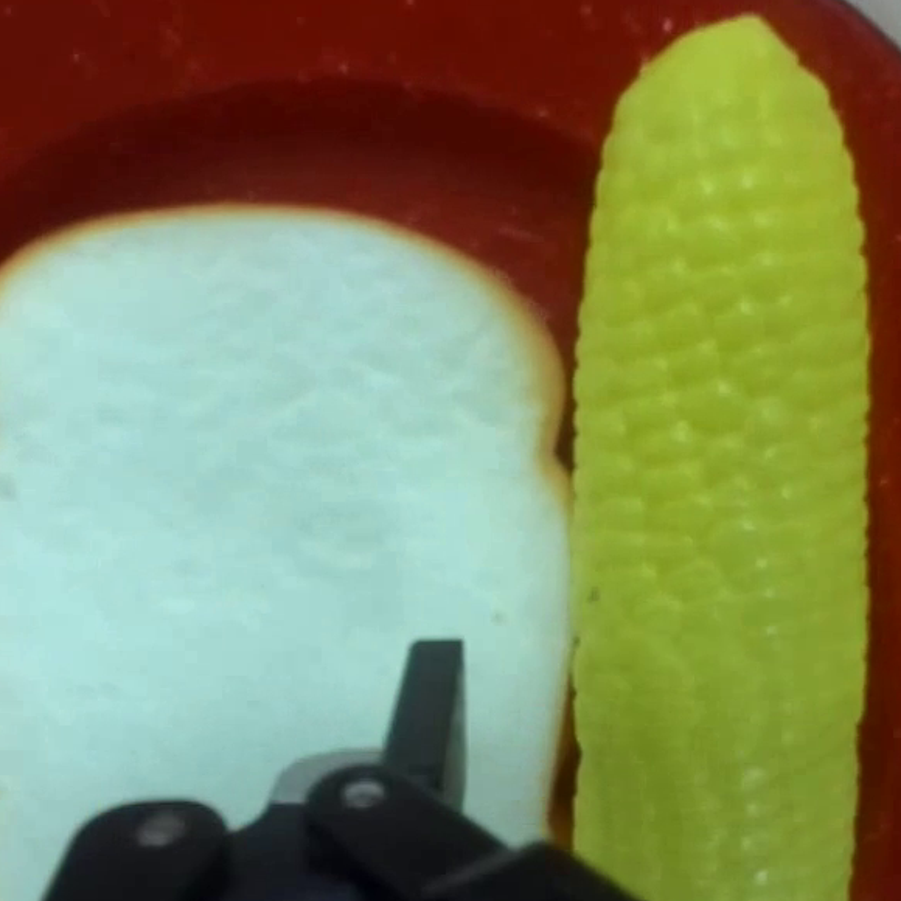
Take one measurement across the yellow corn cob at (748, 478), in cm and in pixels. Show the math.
Physical span ≈ 3.8 cm
Opposite edges: (572, 477), (867, 479)
Span in the image = √((867 - 572)² + (479 - 477)²) = 295 px
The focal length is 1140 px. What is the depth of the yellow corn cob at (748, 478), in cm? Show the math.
Depth = focal length · physical span / span in the image = 1140 · 3.8 / 295 = 14.7 cm
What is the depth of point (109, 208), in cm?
17.6
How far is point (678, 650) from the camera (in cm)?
14.7
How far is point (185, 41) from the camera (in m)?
0.161
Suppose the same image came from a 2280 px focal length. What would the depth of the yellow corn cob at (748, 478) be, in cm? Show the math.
Depth = focal length · physical span / span in the image = 2280 · 3.8 / 295 = 29.4 cm
